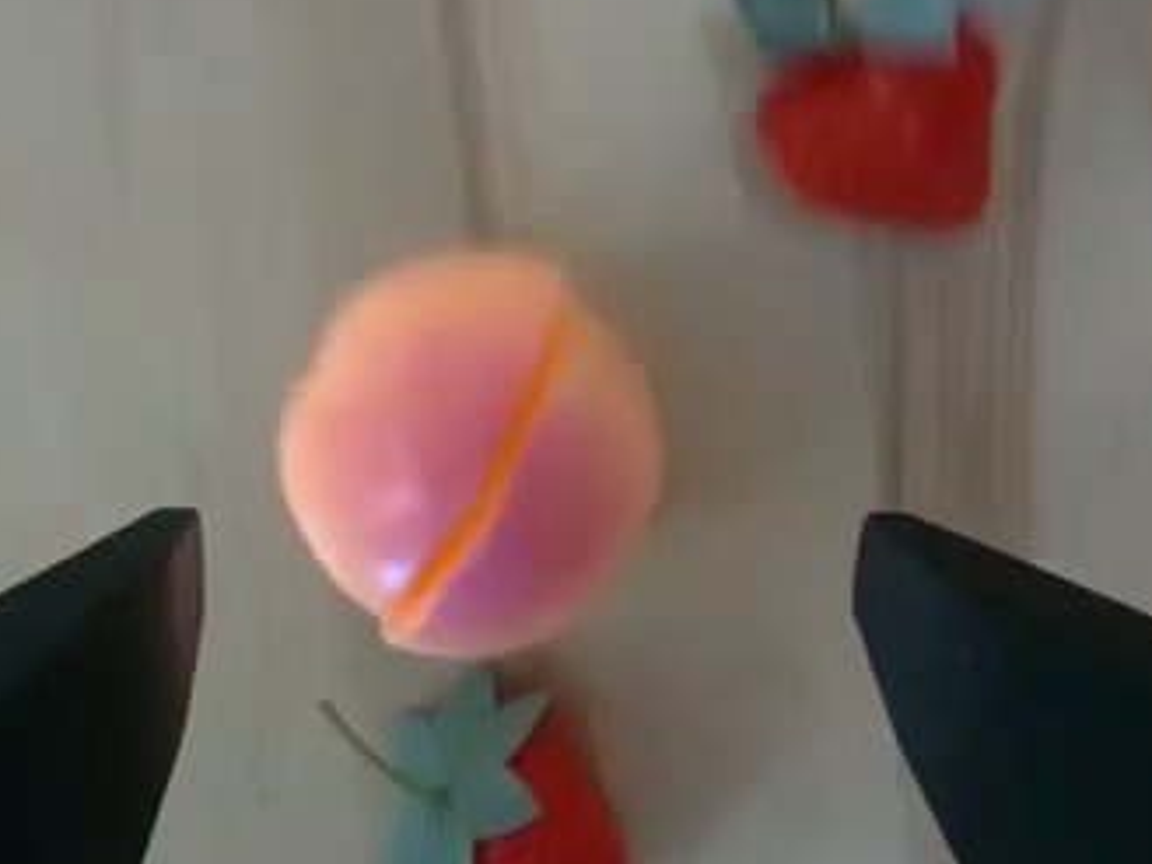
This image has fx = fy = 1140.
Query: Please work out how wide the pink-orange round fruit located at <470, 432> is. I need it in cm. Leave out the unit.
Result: 4.9
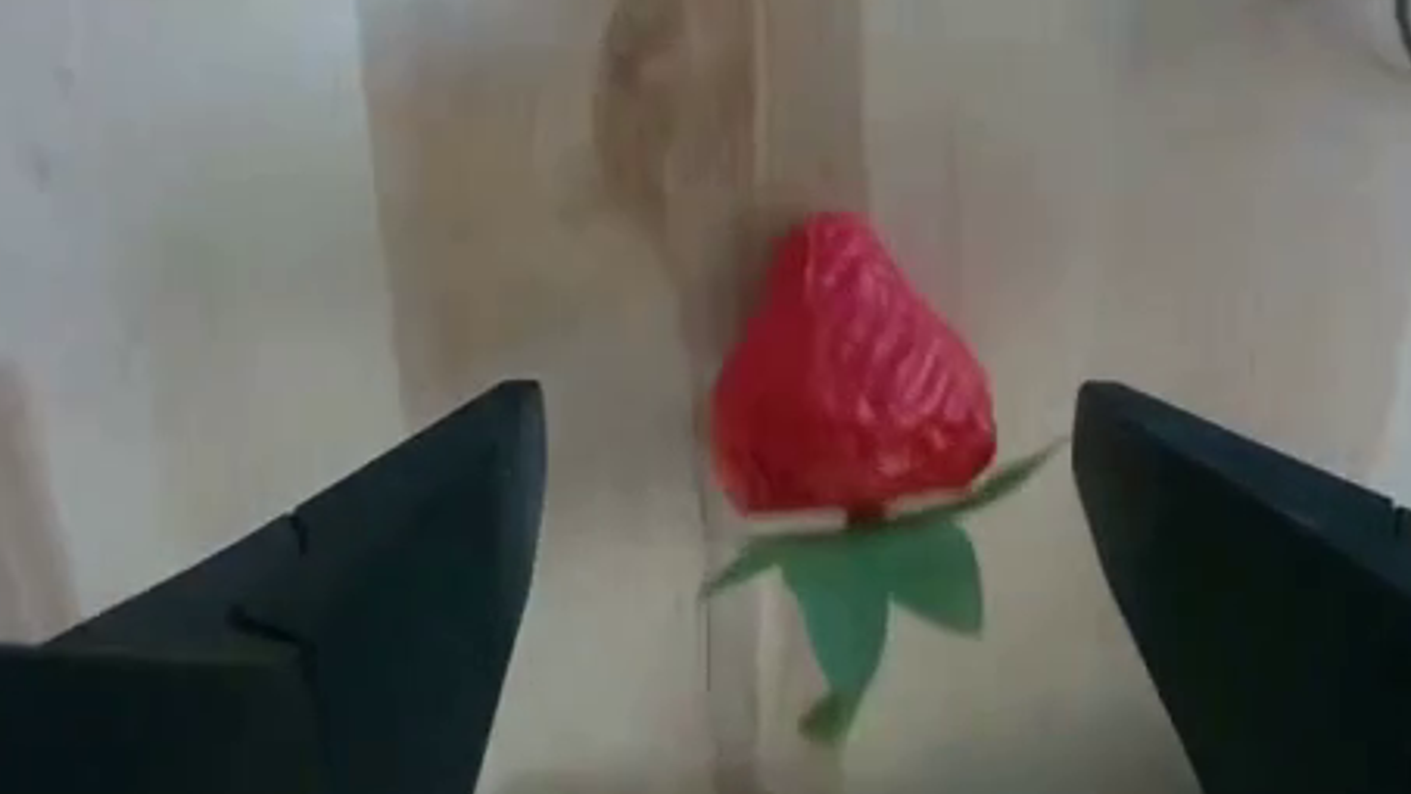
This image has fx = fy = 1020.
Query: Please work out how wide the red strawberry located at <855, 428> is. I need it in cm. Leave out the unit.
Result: 2.7
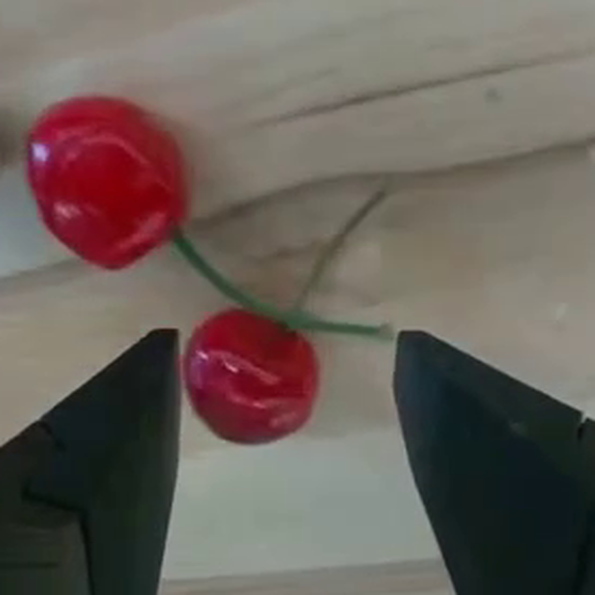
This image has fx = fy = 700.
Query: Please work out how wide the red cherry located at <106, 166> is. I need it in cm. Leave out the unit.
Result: 2.5
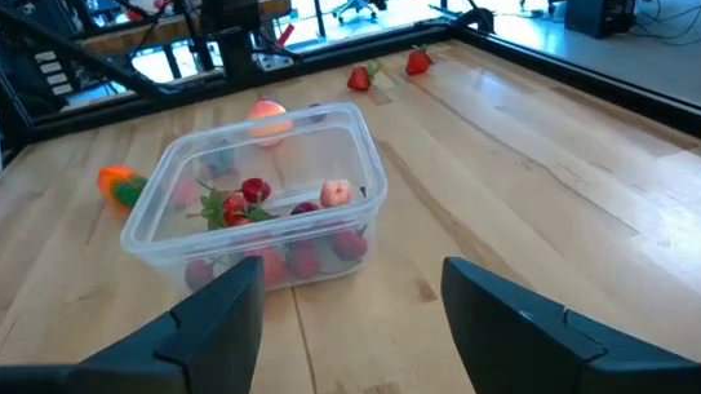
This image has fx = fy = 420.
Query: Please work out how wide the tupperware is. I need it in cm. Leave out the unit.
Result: 16.2
